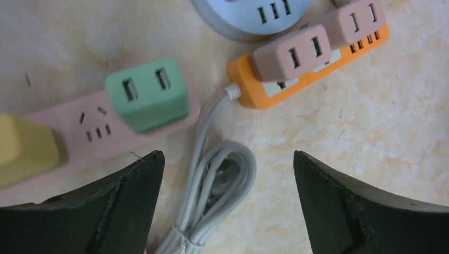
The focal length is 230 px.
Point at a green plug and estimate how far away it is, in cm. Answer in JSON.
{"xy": [150, 95], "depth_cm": 12.2}
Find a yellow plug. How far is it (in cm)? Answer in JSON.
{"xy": [27, 148], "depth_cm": 11.8}
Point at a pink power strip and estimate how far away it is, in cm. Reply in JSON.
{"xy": [90, 135], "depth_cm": 15.5}
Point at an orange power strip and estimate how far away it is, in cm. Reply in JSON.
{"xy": [254, 97], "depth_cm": 19.0}
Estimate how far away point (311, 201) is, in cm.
11.7
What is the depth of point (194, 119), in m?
0.188
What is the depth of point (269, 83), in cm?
19.2
